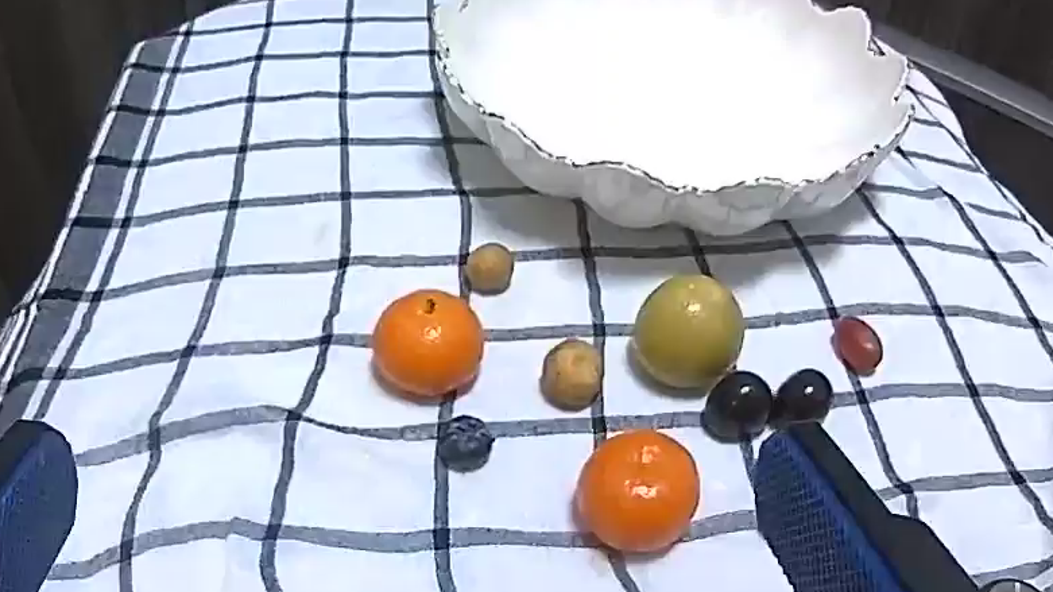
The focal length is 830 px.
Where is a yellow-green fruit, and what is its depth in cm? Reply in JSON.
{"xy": [690, 324], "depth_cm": 32.2}
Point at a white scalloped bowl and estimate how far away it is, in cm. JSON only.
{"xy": [697, 93], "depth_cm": 52.7}
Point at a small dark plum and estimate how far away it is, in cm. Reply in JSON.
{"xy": [735, 409], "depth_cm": 30.8}
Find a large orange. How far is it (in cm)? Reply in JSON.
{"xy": [638, 488], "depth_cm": 26.6}
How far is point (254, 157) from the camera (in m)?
0.481
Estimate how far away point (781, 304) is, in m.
0.377
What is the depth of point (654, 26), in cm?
56.1
